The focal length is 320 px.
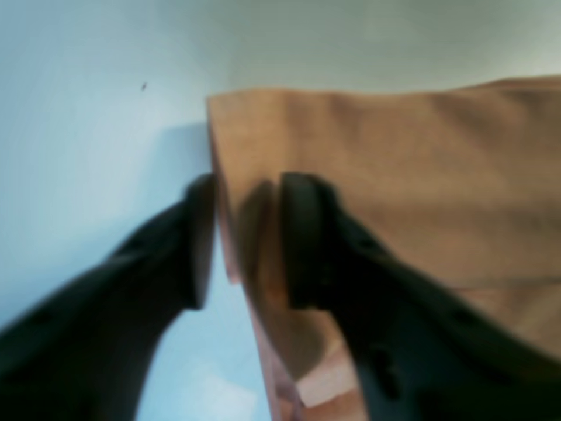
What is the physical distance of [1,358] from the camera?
44 millimetres

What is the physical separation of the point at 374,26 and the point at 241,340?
0.14 m

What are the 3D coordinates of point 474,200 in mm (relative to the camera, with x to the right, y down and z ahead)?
(76, -4, 131)

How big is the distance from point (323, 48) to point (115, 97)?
93 mm

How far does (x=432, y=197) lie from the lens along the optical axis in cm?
13.0

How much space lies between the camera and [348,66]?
13.3 cm

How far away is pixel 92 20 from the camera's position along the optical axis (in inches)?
5.32

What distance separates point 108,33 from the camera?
0.14m

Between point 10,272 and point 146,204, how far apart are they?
76 millimetres

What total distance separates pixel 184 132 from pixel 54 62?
6.9cm

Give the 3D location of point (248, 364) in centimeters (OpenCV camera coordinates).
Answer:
(-1.5, 6.9, 14.1)

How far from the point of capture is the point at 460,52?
13.1cm

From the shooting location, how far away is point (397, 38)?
0.13 metres

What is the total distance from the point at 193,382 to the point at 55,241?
9.1 cm

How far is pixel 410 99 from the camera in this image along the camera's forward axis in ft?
0.43

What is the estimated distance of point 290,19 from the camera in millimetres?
133

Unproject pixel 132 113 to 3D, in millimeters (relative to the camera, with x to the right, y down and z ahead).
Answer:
(-66, -43, 137)

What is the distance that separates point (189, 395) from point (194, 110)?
0.13m
